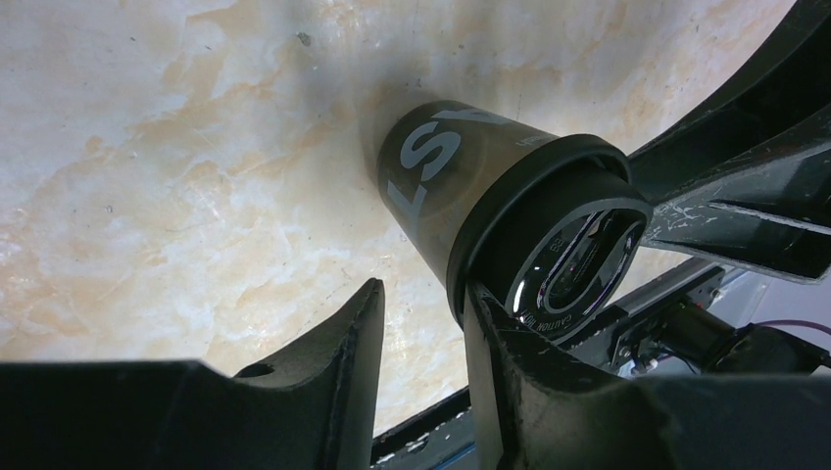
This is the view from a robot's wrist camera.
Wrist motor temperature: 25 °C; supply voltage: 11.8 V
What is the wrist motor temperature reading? 25 °C
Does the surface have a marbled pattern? Yes, it does
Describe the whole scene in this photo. A brown-grey takeaway cup with a black lid lies on a cream, marble-patterned surface. Black gripper fingers reach in from the bottom edge, and a large dark plastic or metal part is at the right. Some mechanical parts and a thin cable are visible at the lower right.
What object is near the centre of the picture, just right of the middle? A lidded takeaway cup
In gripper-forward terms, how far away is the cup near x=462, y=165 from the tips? around 37 mm
